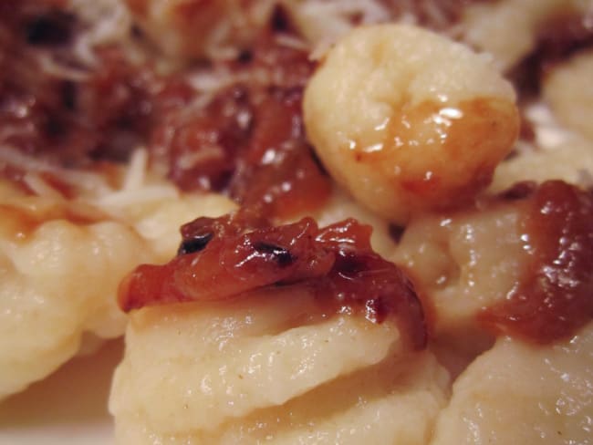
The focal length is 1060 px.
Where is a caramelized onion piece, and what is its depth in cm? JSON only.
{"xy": [280, 263], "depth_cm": 8.3}
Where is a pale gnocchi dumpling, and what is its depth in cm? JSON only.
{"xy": [409, 119], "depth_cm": 9.2}
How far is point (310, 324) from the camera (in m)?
0.084
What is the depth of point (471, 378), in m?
0.085
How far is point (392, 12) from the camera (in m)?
0.120
